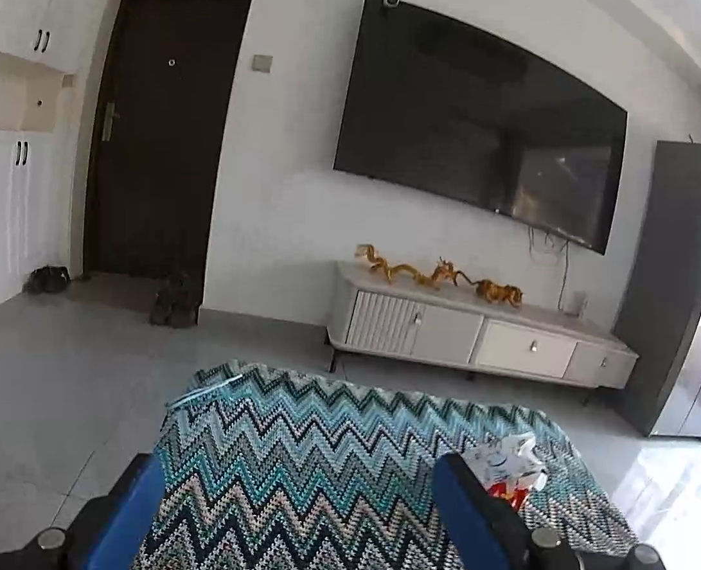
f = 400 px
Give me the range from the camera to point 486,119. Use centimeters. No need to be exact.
168
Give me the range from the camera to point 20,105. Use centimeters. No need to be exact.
157
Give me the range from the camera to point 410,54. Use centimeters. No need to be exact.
155
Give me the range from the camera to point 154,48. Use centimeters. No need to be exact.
195
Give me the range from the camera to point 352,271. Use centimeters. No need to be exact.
169
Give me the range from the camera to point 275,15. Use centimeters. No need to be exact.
150
